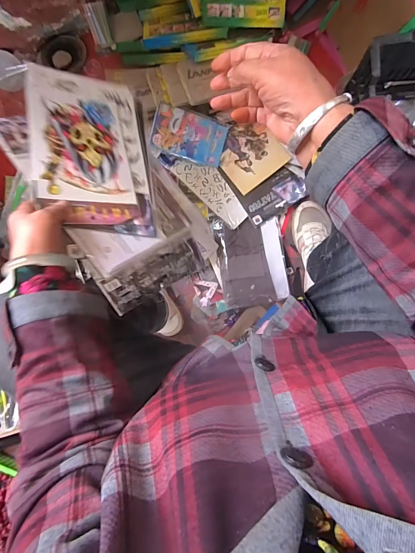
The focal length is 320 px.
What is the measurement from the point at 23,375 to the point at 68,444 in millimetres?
86

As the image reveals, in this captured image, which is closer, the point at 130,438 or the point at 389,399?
the point at 389,399

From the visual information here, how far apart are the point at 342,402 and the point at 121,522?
153 millimetres

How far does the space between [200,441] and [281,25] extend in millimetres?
841

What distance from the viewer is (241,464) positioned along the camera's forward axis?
198 mm

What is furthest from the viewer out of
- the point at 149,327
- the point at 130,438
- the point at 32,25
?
the point at 32,25

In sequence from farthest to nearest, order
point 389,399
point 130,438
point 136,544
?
point 130,438
point 389,399
point 136,544

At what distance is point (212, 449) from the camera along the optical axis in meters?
0.204

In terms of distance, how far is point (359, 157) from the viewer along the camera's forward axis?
0.838 ft

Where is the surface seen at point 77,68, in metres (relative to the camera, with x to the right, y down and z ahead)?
(-0.333, -0.533, 0.813)

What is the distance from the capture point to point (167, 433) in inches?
9.08

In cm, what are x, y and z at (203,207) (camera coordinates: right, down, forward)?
(-0.9, -16.5, 76.1)

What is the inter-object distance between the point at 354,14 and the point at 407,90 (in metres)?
0.189

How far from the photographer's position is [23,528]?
23.6 centimetres

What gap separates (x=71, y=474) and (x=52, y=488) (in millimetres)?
16

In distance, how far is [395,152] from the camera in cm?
24.9

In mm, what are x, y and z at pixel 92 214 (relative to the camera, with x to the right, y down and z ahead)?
(-157, -85, 435)

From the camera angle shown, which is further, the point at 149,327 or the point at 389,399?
the point at 149,327

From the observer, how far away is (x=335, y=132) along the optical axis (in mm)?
261

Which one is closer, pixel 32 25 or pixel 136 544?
pixel 136 544

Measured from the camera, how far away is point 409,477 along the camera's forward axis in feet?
0.527

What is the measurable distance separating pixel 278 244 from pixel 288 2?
53.9cm

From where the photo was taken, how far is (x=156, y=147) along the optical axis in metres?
0.738
